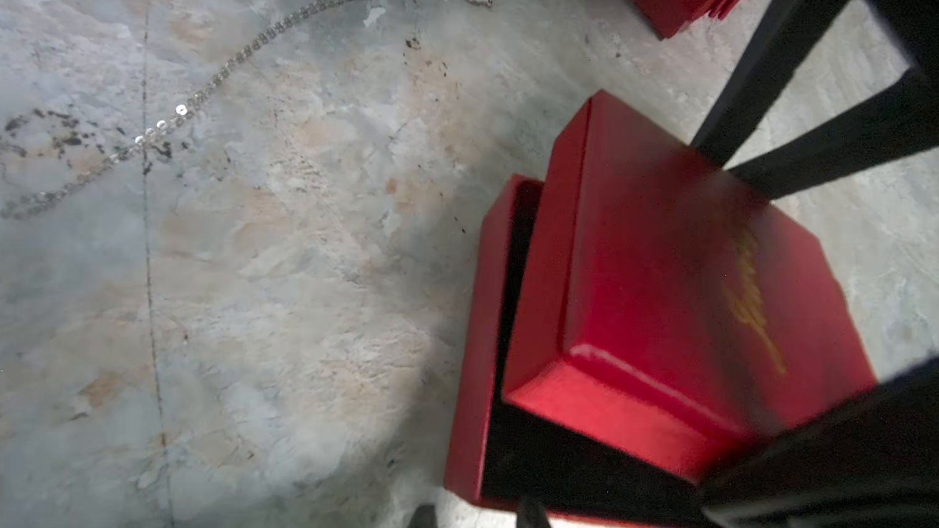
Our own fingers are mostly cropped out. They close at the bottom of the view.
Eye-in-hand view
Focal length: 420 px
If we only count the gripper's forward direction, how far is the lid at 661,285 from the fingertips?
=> 14 mm
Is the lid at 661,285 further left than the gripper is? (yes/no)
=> No
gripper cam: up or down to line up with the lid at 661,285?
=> Up
